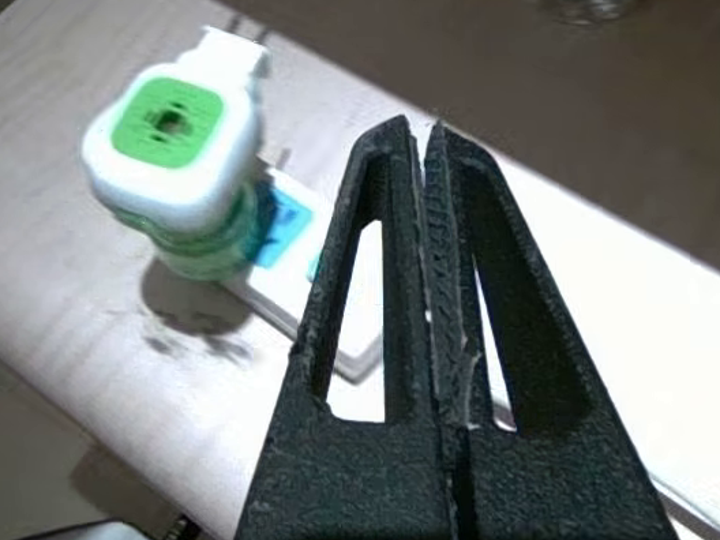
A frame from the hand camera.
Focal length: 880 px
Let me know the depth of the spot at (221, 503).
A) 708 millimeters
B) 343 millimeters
B
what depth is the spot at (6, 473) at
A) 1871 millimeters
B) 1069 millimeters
B
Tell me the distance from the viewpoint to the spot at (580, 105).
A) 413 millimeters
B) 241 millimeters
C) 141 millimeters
A
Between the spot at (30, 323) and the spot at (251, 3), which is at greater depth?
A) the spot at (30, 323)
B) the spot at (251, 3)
B
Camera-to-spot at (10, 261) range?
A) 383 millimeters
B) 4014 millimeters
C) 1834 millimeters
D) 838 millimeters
A
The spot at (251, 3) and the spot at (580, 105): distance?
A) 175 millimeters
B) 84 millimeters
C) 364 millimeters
A
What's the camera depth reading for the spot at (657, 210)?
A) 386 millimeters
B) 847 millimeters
A
